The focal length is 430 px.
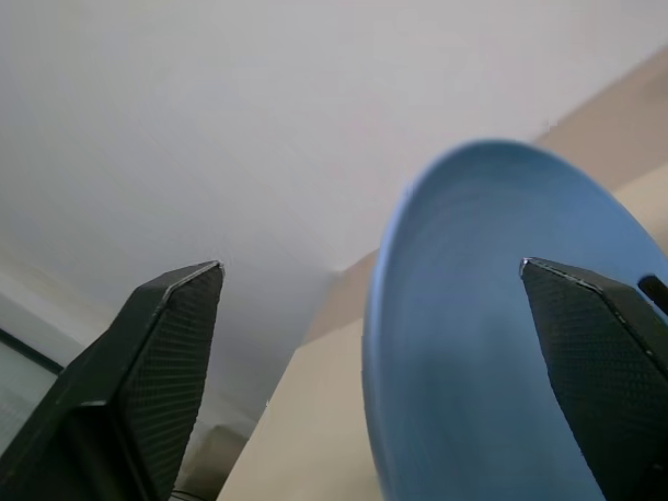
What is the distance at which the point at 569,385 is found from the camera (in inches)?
3.30

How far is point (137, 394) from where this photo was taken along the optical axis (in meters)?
0.061

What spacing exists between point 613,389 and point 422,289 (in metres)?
0.060

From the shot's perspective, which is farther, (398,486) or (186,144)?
(186,144)

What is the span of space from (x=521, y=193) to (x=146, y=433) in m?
0.157

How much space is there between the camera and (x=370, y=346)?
0.106 m

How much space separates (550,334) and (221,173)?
76.8 cm

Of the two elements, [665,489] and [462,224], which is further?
[462,224]

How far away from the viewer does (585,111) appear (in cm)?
48.7

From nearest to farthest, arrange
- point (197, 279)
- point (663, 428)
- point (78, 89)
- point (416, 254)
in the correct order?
point (663, 428) < point (197, 279) < point (416, 254) < point (78, 89)

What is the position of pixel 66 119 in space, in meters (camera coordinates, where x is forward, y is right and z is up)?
(0.821, -0.521, 0.255)

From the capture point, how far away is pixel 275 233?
86.8 cm

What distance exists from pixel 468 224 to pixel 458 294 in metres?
0.028

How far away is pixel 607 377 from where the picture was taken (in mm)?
72

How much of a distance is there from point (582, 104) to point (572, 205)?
410 millimetres

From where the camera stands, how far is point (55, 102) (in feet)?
2.625

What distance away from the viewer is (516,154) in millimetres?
168

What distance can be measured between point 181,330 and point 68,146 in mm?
973

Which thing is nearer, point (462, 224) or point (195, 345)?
point (195, 345)

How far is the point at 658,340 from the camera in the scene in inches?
2.54

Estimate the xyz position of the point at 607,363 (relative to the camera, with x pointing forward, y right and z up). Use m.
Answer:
(0.072, 0.046, -0.019)

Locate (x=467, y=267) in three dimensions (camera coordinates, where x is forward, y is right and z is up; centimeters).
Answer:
(14.2, 4.4, -0.6)

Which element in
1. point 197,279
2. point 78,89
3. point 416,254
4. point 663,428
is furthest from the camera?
point 78,89
